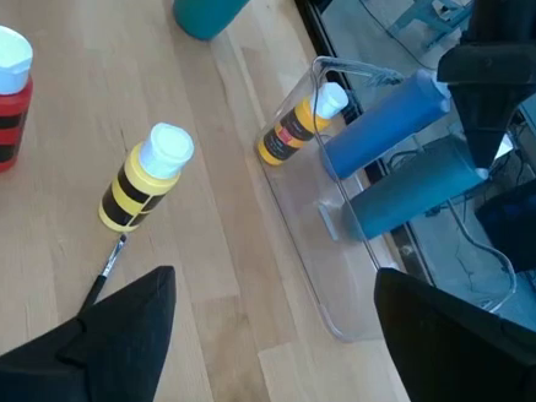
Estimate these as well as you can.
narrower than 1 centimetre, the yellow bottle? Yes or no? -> No
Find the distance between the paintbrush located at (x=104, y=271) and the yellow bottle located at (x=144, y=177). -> 7.8 centimetres
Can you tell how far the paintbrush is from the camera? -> 27.2 centimetres
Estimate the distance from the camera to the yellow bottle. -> 23.9 centimetres
